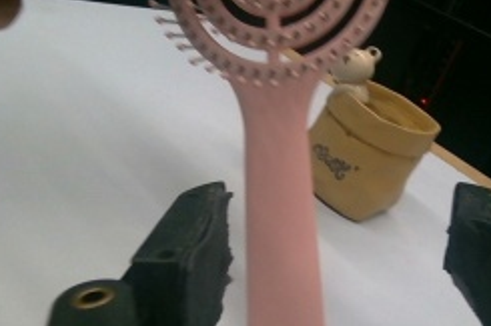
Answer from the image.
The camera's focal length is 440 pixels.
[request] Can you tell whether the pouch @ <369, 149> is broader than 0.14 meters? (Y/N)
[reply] N
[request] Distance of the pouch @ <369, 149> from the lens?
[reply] Around 277 millimeters.
